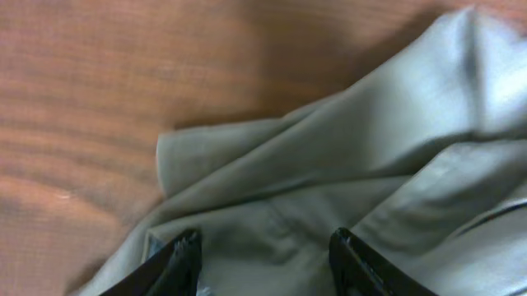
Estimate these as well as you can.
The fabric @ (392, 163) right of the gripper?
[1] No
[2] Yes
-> 2
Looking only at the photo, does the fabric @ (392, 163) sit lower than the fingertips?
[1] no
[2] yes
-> 1
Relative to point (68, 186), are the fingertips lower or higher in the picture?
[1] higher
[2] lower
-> 2
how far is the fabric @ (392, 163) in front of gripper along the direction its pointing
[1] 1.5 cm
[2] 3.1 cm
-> 2
